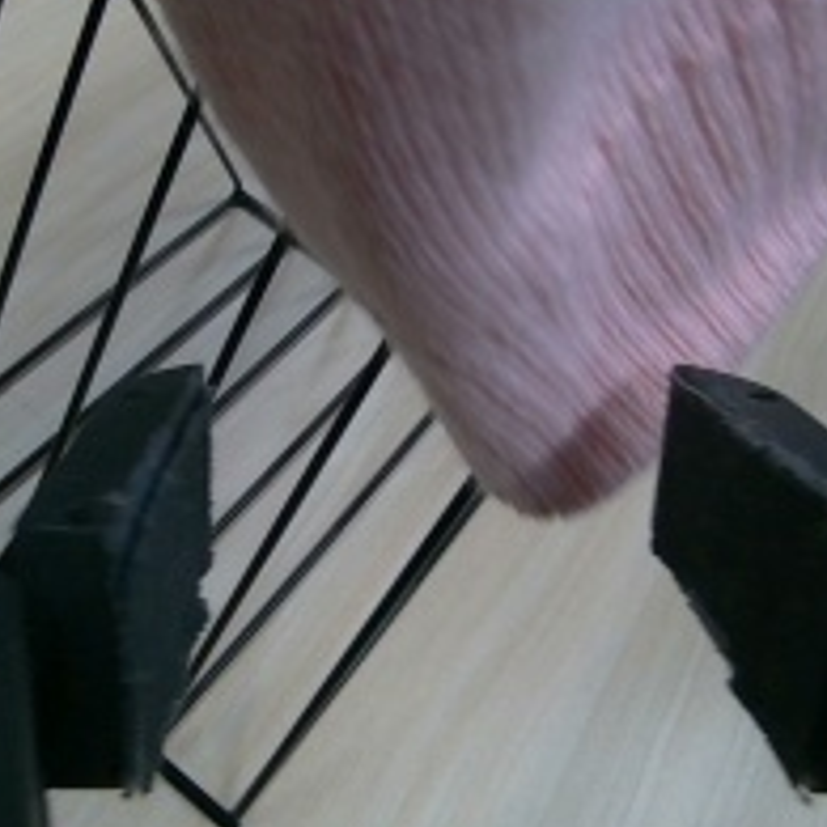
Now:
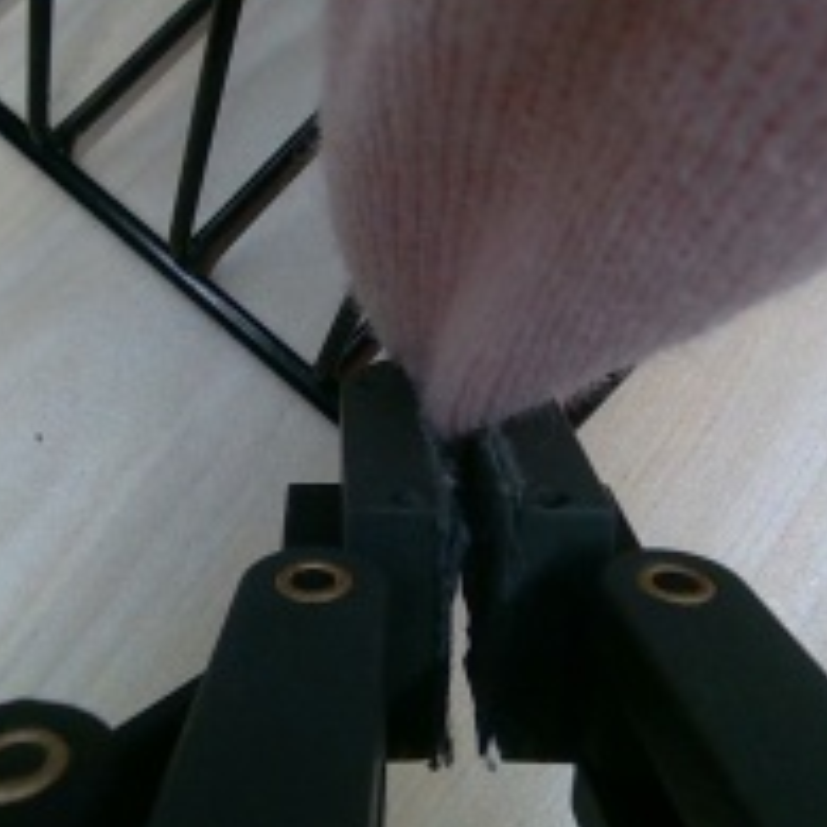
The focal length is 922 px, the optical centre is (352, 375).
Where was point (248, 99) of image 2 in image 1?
hidden
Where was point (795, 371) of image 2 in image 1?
[400, 733]
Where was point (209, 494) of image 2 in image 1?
[82, 816]
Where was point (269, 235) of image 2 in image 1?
hidden
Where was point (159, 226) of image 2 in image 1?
hidden
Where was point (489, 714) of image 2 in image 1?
on the gripper
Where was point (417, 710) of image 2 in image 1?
on the gripper
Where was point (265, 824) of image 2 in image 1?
on the gripper
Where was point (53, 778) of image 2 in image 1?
on the gripper
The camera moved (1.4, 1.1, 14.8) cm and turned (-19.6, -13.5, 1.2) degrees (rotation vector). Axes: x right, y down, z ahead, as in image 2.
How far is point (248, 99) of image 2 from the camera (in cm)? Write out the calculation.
Match in image 1: hidden, so can't triangulate
Depth ≈ 16.2 cm
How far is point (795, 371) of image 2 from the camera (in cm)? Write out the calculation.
Match in image 1: (400, 733)
Lens distortion: small
With the camera's turn undone = (400, 733) rotated by (19.6, 13.5, -1.2) degrees = (620, 404)
Disparity in x = 620 - 795 = -175 px
Pixels from centre = 620 - 352 = 268 px
Depth = (focal length · move right - pixels from centre · move ahead) / disparity = (922 · 1.4 - 268 · 14.8) / (-175) = (1290.8 - 3966.4) / (-175) = -2675.6 / (-175) = 15.3 cm
